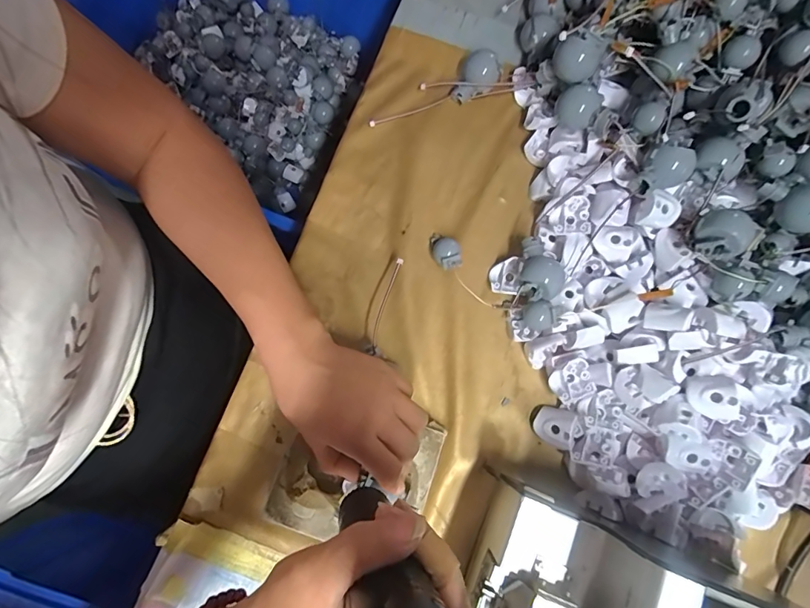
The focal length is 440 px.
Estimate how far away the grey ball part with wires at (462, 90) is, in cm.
41.7
